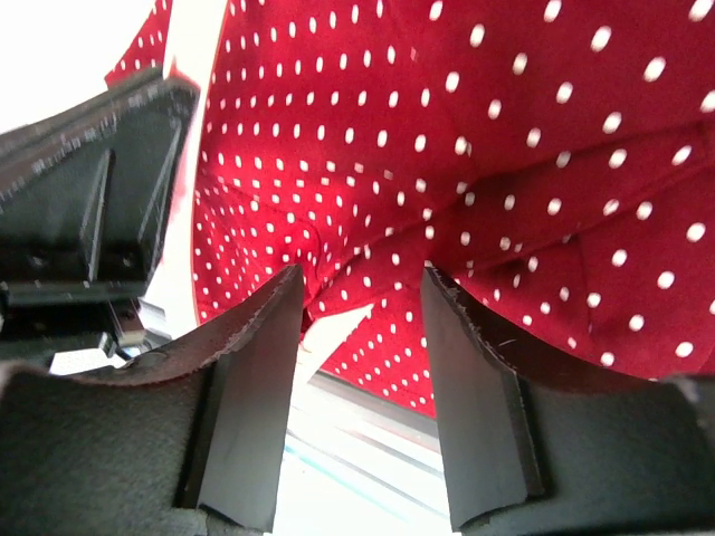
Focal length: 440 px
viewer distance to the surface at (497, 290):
15 centimeters
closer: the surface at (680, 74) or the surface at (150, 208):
The surface at (680, 74)
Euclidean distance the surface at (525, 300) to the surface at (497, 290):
1 centimeter
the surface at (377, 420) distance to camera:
25 centimeters
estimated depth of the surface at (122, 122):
16 centimeters
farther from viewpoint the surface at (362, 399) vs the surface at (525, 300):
The surface at (362, 399)
